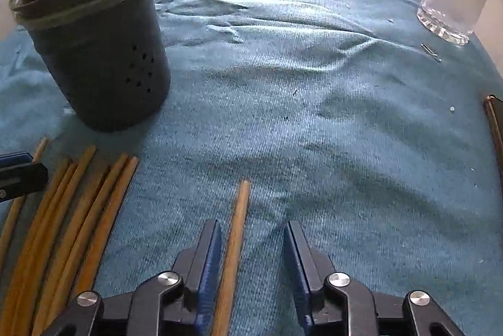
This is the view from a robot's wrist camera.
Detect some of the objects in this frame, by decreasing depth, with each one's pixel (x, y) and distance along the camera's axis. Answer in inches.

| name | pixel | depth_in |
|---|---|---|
| wooden chopstick | [88, 271] | 4.3 |
| wooden chopstick | [60, 299] | 3.9 |

